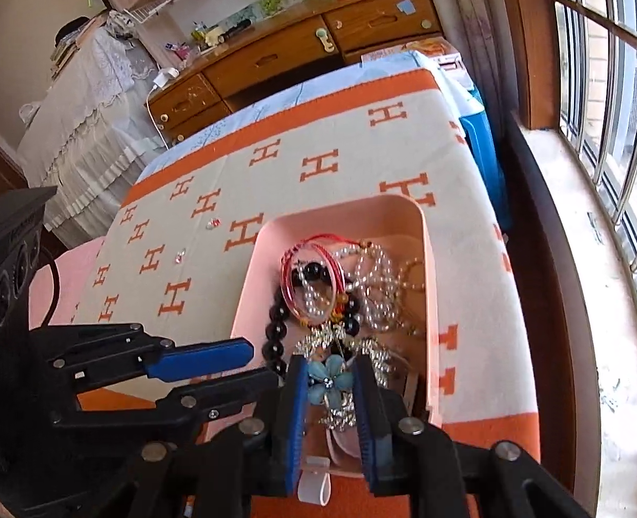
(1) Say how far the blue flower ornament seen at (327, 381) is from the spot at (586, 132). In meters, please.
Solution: 0.835 m.
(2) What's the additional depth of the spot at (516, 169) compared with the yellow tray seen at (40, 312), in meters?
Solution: This image doesn't seem to have a yellow tray in it.
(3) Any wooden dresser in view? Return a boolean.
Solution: True
